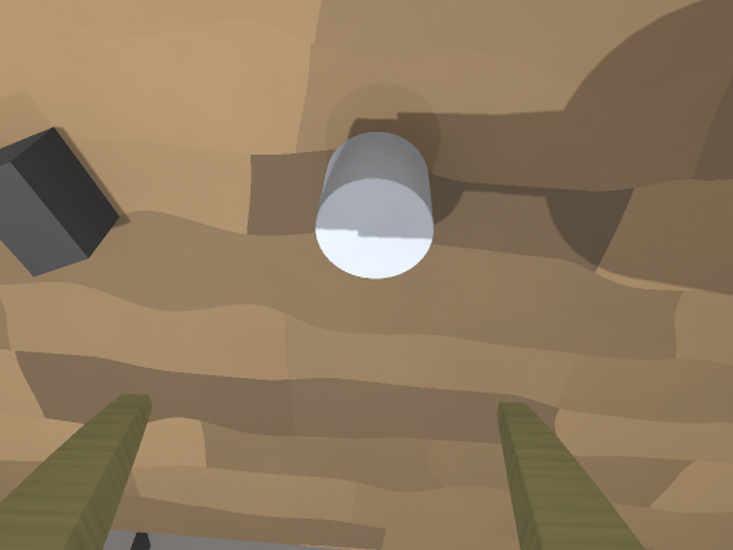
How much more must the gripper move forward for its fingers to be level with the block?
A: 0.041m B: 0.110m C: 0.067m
B

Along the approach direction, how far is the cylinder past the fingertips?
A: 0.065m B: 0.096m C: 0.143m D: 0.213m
B

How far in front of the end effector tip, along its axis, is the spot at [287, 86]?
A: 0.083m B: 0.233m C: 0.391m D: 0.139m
D

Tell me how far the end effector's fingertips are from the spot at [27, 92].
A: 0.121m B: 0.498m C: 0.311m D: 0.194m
D

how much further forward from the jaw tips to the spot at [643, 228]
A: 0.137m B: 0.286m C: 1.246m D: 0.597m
A

